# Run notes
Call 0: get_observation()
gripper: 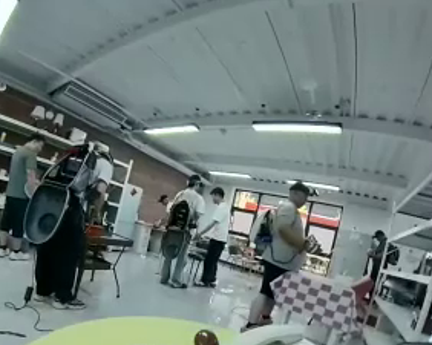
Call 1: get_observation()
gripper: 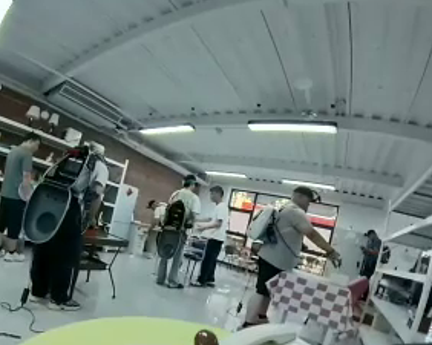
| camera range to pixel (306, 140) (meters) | 3.6 |
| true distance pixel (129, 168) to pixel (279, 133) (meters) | 2.9 |
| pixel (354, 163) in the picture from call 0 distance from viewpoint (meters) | 3.8 |
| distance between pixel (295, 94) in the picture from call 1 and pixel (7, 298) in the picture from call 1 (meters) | 3.5 |
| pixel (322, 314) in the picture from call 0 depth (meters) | 1.5 |
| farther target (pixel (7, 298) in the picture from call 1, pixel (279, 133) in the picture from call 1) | pixel (279, 133) in the picture from call 1 |
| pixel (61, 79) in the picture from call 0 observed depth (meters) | 3.2 |
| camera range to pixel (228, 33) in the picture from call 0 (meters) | 2.1 |
